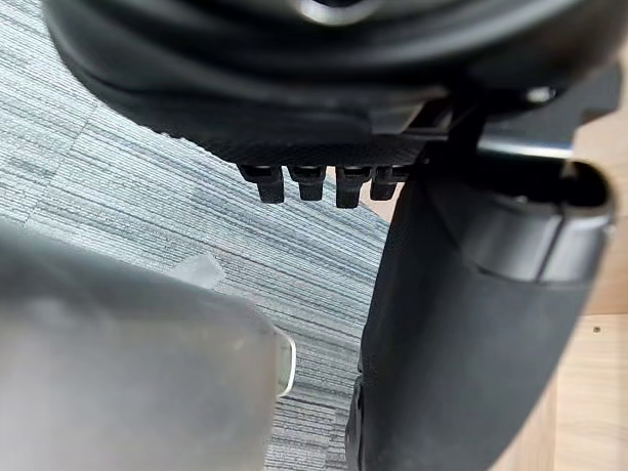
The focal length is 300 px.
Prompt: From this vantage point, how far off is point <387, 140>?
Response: 5.7 centimeters

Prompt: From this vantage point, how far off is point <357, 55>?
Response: 4.0 centimeters

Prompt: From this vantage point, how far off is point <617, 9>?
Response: 3.7 centimeters

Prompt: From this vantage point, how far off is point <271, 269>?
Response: 49.7 centimeters

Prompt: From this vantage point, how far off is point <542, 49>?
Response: 3.8 centimeters

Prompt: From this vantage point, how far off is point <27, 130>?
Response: 40.5 centimeters

